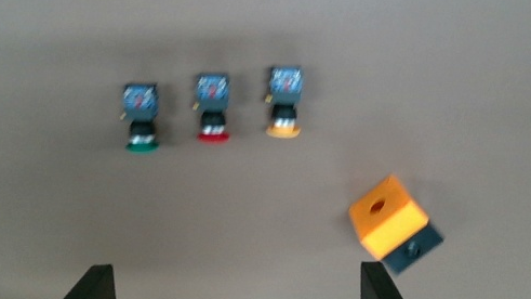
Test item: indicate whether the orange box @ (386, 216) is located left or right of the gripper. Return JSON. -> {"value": "right"}
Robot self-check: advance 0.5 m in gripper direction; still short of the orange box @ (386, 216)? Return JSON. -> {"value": false}
